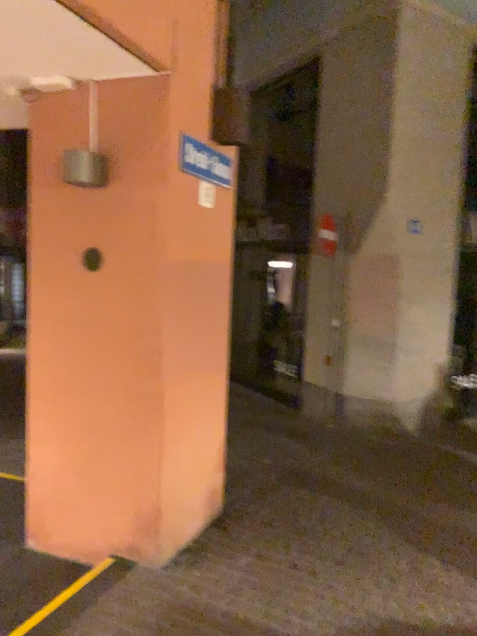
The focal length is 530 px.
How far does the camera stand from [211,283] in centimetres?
336

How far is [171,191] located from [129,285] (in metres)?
0.58

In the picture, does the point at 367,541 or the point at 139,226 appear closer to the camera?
the point at 139,226

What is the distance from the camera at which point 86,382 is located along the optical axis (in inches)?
125

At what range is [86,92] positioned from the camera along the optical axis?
9.95 feet

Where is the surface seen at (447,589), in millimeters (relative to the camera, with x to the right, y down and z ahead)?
(1246, 1651, 3164)

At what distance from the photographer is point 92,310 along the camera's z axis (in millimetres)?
3133

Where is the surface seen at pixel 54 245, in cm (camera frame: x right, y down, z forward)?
(-111, -39, 322)

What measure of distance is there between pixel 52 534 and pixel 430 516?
110 inches

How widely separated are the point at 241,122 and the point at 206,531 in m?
2.71

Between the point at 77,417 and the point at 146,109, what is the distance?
6.02 ft

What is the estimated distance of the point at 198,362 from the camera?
130 inches

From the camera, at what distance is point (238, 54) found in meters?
3.43

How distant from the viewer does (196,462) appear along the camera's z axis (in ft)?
11.1

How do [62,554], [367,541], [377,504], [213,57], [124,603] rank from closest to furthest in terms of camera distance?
[124,603] < [213,57] < [62,554] < [367,541] < [377,504]

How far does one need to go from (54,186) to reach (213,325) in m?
1.30

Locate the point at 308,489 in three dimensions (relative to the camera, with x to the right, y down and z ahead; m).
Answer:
(0.59, 1.50, 4.48)

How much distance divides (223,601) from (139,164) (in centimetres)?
238

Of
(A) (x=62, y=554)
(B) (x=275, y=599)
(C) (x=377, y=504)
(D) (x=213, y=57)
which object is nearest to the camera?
(B) (x=275, y=599)

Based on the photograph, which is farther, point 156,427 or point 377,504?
point 377,504

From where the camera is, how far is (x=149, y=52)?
8.35 feet

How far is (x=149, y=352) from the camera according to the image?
2986 millimetres
